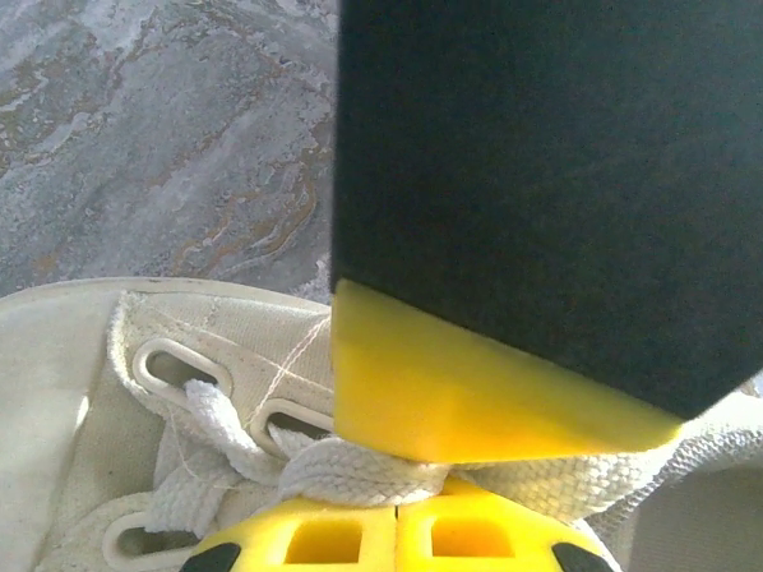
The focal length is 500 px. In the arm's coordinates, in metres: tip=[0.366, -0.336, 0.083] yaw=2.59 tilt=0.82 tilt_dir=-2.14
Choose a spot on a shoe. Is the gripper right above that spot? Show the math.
Shoe: pixel (50, 384)
Spot straight below the gripper: (392, 498)
Gap right in the image ≈ -0.076 m
Gap up in the image ≈ 0.022 m
Image right, in the arm's axes = (cos(yaw), sin(yaw)) = (cos(2.59), sin(2.59)) = (-0.852, 0.524)
Image up, in the arm's axes = (-sin(yaw), cos(yaw)) = (-0.524, -0.852)
Move = gap right × image right + gap up × image up = -0.076 × (-0.852, 0.524) + 0.022 × (-0.524, -0.852) = (0.053, -0.059) m
New position = tip + move = (0.366, -0.336) + (0.053, -0.059) = (0.419, -0.395) m
Length of the move = √(0.053² + (-0.059)²) = 0.079 m
Lined up (within 0.02 m)? 0.079 ≥ 0.02, so no
